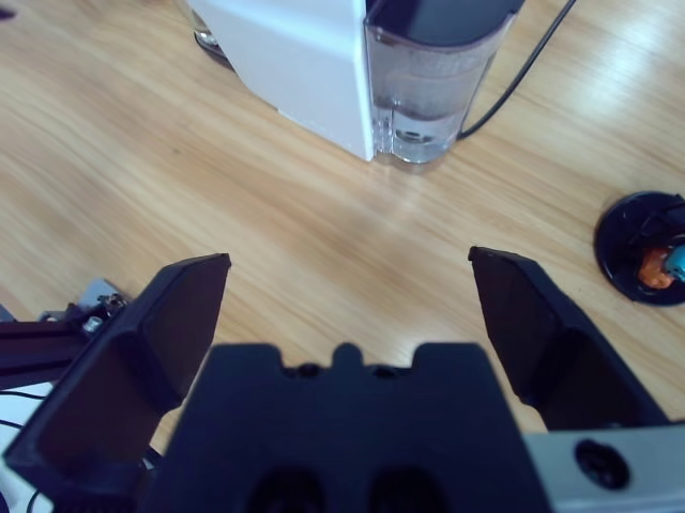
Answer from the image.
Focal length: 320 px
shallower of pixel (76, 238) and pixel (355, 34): pixel (355, 34)
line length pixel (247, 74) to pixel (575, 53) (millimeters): 347
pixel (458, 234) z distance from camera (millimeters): 323
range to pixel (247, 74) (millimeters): 325
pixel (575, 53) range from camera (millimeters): 332
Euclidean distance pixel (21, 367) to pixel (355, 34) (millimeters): 352
